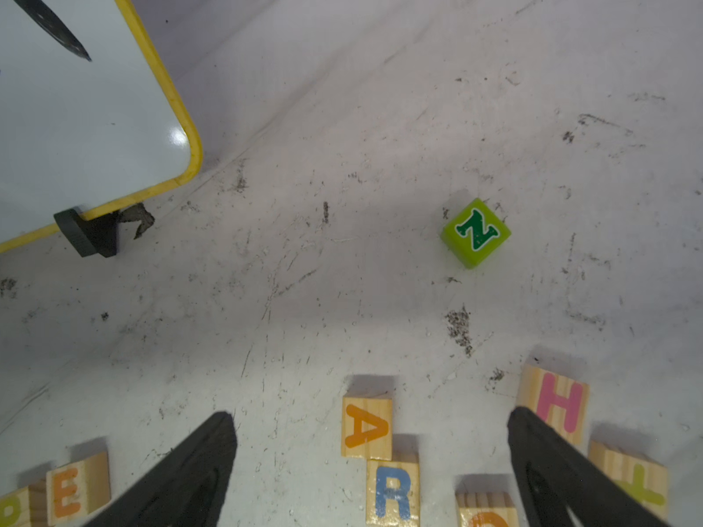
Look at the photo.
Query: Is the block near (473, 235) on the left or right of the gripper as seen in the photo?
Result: Should be right.
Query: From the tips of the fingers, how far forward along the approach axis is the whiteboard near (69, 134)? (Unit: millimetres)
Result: Approximately 133 mm.
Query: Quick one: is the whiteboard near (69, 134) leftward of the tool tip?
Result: Yes.
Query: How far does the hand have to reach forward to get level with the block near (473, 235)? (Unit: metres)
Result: 0.103 m.
